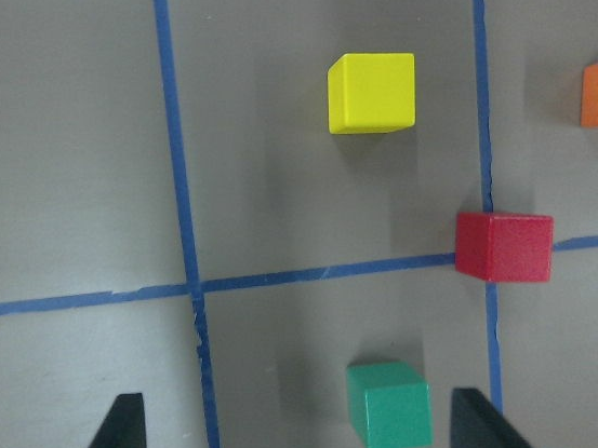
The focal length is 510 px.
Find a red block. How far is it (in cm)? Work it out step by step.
Location: (501, 246)
Opposite edges: (502, 280), (505, 213)
Span in pixels = √((505 - 502)² + (280 - 213)²) = 67 px
Physical span ≈ 4.9 cm
Depth = focal length × physical span / span in pixels = 510 × 4.9 / 67 = 37.3 cm
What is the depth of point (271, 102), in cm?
37.6
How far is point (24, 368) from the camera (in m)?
0.385
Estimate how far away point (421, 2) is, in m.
0.377
